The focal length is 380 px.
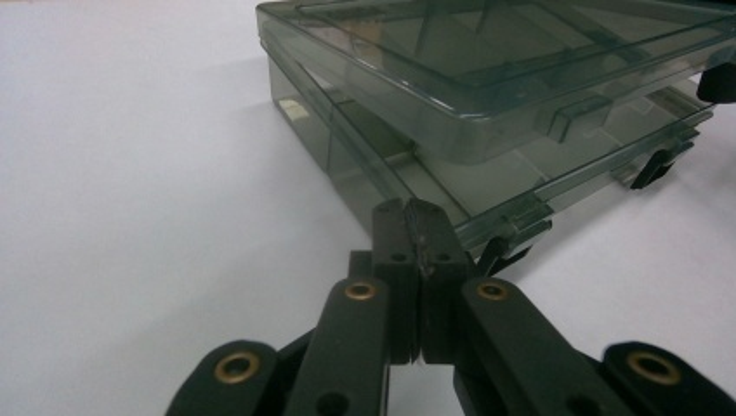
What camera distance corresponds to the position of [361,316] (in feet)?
0.214

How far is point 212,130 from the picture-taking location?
174 millimetres

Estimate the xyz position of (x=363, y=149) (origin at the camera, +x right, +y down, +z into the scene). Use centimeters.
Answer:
(-0.1, -1.7, 11.1)

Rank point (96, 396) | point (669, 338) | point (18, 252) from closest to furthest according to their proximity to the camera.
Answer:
point (96, 396)
point (18, 252)
point (669, 338)

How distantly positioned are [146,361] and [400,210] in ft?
0.282

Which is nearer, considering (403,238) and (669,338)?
(403,238)

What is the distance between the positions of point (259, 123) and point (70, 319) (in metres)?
0.108

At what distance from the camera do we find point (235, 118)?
0.596 ft

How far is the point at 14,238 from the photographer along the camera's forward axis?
0.413ft

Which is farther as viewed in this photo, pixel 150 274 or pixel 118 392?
pixel 150 274

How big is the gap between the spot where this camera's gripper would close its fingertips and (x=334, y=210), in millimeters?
49

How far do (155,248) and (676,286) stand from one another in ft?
0.691

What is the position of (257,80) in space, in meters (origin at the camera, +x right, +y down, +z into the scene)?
(-0.060, -0.069, 0.204)

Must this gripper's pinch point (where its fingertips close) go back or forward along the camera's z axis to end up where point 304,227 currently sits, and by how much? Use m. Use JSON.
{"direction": "forward", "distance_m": 0.034}

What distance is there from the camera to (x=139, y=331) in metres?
0.114

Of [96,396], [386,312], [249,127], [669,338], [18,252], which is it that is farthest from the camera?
[249,127]

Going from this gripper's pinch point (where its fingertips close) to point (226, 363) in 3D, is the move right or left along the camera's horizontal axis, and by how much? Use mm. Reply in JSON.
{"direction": "left", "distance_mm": 32}

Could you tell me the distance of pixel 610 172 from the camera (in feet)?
0.568

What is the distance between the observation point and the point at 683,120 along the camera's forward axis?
0.172 meters

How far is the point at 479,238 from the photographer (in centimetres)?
12.2

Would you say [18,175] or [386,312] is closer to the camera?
[386,312]

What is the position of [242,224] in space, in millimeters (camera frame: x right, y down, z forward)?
(-48, 6, 144)

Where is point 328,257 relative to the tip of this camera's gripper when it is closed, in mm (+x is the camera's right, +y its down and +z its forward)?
(-24, 11, 28)

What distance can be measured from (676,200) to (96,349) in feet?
0.864

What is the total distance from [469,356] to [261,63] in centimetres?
19.9

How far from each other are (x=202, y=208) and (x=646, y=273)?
18.8 cm

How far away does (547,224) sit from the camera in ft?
0.425
